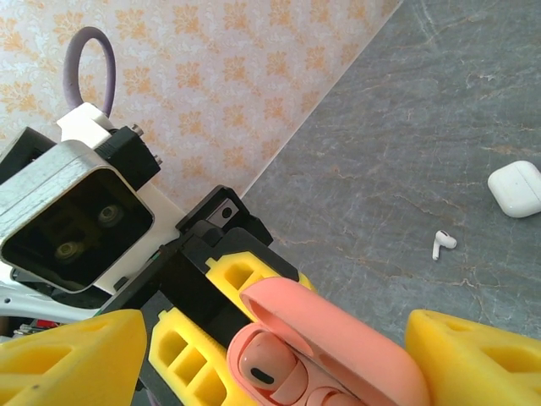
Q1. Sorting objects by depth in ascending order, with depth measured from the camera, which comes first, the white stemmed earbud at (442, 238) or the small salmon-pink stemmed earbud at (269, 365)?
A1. the small salmon-pink stemmed earbud

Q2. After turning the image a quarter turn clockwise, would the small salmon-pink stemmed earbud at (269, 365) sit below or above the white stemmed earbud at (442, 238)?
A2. above

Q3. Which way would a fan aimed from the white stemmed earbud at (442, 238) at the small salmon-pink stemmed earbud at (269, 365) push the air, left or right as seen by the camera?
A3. left

